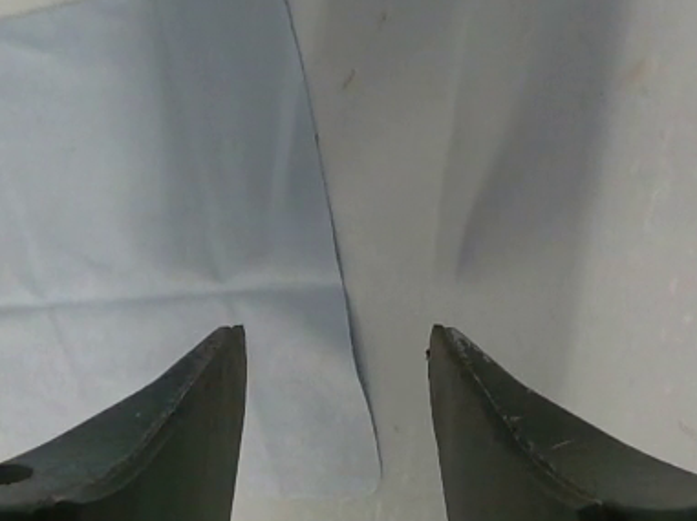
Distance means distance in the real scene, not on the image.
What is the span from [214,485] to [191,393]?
0.061 ft

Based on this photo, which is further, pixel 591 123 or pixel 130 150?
pixel 130 150

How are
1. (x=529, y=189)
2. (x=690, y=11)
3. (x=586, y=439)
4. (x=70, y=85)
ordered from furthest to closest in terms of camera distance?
1. (x=70, y=85)
2. (x=529, y=189)
3. (x=690, y=11)
4. (x=586, y=439)

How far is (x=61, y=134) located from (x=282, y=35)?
64 millimetres

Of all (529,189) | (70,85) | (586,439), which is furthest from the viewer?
(70,85)

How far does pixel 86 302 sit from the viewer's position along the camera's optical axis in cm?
19.3

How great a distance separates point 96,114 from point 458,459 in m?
0.117

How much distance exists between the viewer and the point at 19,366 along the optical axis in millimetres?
211

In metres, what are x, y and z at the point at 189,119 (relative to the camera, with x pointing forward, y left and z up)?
(0.163, 0.036, 0.032)

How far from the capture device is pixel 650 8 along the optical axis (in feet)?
0.420

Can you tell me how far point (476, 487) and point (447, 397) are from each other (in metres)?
0.027

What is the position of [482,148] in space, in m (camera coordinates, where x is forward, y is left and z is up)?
(0.146, -0.027, 0.023)

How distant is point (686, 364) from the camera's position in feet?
0.496

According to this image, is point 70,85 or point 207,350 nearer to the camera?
point 207,350

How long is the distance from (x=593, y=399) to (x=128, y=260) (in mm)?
118

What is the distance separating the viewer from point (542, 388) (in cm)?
16.4

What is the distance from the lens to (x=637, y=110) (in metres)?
0.135

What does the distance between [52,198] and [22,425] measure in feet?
0.267

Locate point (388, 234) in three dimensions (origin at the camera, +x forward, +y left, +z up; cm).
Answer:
(16.0, -0.9, 0.6)

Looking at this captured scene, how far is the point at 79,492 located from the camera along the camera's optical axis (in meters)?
0.067

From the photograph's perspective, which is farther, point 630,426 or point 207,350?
point 630,426

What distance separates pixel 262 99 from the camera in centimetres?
15.6

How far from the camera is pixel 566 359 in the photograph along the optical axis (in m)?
0.159
